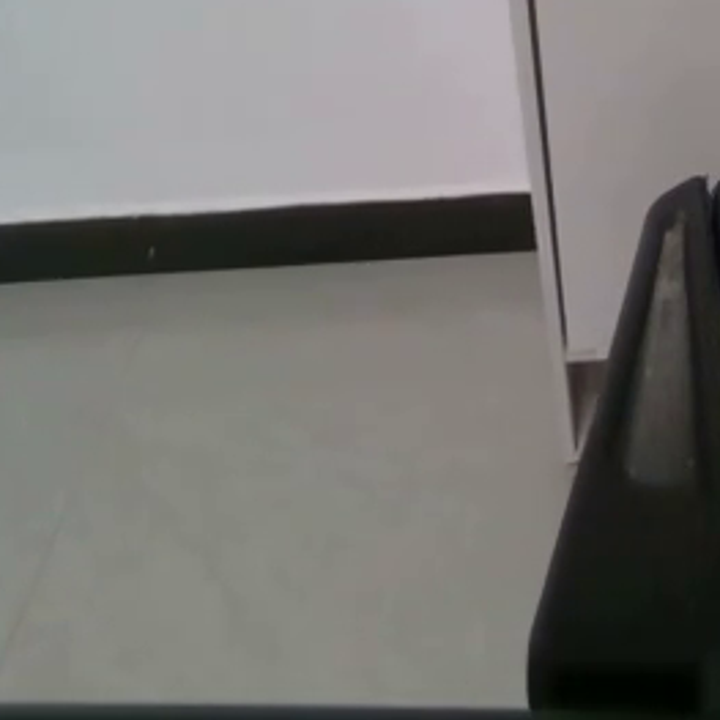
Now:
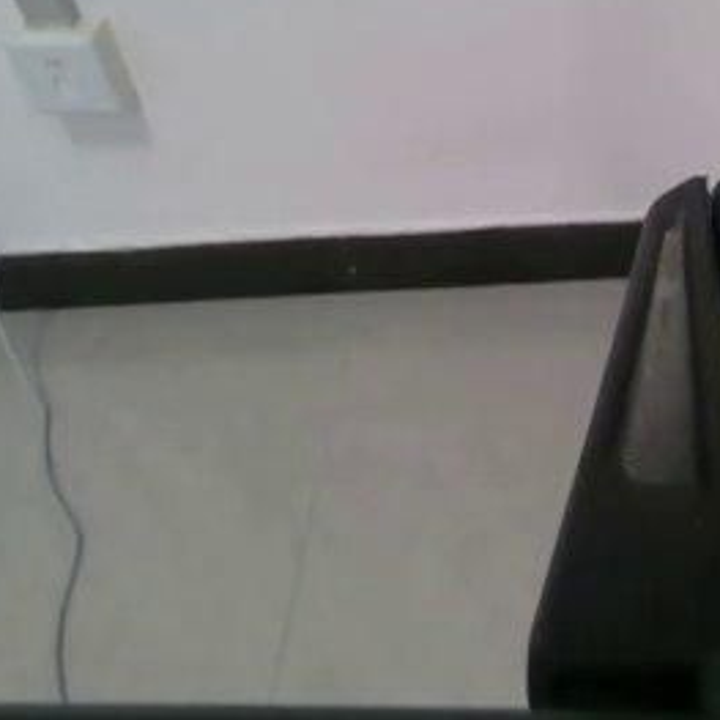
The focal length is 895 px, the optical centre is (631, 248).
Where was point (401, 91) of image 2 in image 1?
[157, 69]
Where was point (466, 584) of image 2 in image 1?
[207, 572]
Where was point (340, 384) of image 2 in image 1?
[116, 369]
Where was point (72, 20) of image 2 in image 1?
out of view
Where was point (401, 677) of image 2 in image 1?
[123, 667]
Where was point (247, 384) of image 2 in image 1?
[22, 369]
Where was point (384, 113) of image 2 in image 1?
[144, 92]
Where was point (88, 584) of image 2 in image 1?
out of view
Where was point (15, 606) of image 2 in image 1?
out of view
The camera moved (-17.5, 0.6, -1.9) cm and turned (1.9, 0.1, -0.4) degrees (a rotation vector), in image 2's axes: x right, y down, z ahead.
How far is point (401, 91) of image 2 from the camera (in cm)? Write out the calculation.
Same point in image 1: (157, 69)
Lens distortion: small
Without the rotation = (157, 69) rotated by (-1.9, -0.1, 0.4) degrees = (159, 96)
Parallax in x = 159 − 401 = -242 px
Pixels from centre = 159 − 631 = -472 px
Depth = (focal length × move right − pixels from centre × move ahead) ÷ parallax = (895 × (-17.5) − (-472) × (-1.9)) ÷ (-242) = (-15662.5 − 896.8) ÷ (-242) = -16559.3 ÷ (-242) = 68.4 cm
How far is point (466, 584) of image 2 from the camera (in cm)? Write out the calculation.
Same point in image 1: (207, 572)
Lens distortion: small
Without the rotation = (207, 572) rotated by (-1.9, -0.1, 0.4) degrees = (197, 603)
Parallax in x = 197 − 466 = -269 px
Pixels from centre = 197 − 631 = -434 px
Depth = (focal length × move right − pixels from centre × move ahead) ÷ parallax = (895 × (-17.5) − (-434) × (-1.9)) ÷ (-269) = (-15662.5 − 824.6) ÷ (-269) = -16487.1 ÷ (-269) = 61.3 cm
